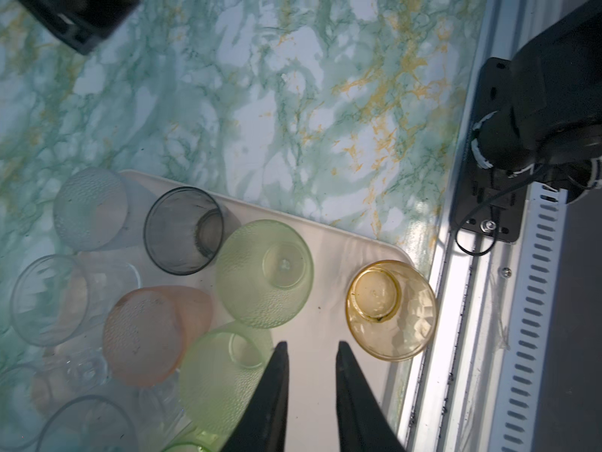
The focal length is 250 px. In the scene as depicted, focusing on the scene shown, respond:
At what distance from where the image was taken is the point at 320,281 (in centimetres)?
28.9

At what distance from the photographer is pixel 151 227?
0.767 ft

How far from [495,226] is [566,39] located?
16.5 centimetres

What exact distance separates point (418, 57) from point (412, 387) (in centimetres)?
35.8

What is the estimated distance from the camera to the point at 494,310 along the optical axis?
269 mm

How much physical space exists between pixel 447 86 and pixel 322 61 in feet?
0.516

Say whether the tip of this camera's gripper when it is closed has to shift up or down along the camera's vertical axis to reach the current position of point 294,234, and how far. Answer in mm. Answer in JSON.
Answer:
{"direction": "up", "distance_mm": 40}

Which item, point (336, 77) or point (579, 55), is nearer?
point (579, 55)

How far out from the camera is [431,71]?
297 millimetres

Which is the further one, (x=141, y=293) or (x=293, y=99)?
(x=293, y=99)

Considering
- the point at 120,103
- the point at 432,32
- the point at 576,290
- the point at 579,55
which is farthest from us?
the point at 120,103

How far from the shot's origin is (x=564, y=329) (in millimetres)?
260

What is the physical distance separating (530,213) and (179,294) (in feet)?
1.227

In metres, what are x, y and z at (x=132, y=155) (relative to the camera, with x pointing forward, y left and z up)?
(0.327, 0.215, 0.086)

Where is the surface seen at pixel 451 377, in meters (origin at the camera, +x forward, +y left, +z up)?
(0.269, -0.159, -0.148)

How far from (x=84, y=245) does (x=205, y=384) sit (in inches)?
6.12

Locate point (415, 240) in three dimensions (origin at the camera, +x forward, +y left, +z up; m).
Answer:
(0.284, -0.130, -0.014)

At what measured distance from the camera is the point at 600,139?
14.5 cm

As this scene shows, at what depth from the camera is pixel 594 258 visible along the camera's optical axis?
0.262 m

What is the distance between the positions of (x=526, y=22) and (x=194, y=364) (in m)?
0.507

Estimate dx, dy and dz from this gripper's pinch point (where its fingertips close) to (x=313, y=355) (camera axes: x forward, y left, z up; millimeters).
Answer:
(187, -12, -85)

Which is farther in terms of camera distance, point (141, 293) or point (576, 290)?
point (576, 290)

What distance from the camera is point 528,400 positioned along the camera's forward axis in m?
0.259

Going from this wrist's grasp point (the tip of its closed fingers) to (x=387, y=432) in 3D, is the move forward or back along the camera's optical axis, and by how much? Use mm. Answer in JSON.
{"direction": "back", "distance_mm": 36}

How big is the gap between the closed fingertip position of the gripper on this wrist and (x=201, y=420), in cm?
16.9

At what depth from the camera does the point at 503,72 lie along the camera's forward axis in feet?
0.920

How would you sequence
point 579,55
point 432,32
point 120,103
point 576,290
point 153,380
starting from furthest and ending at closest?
point 120,103
point 432,32
point 576,290
point 153,380
point 579,55
